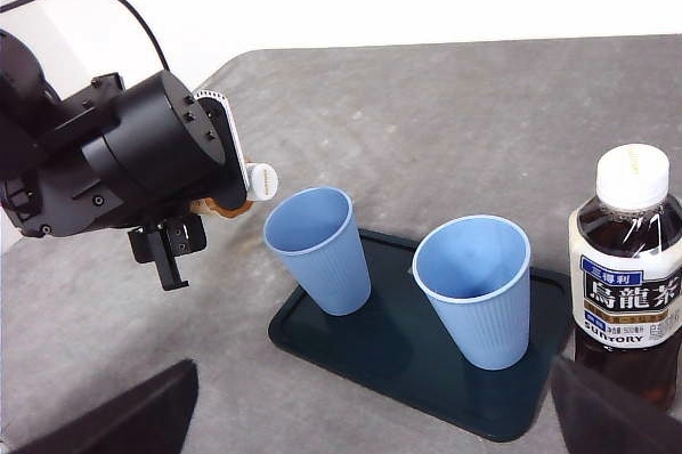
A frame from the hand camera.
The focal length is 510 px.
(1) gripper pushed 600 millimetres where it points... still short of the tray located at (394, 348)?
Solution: No
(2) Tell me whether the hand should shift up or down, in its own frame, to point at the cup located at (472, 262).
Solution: Down
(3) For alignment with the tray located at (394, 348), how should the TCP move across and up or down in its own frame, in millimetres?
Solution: 17 millimetres right, 174 millimetres down
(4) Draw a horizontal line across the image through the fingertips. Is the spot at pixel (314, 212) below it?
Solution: No
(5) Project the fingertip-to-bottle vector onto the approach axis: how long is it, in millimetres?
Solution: About 128 millimetres
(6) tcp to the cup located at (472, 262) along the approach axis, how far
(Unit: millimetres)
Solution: About 277 millimetres
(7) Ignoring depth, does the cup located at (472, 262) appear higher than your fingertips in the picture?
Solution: Yes
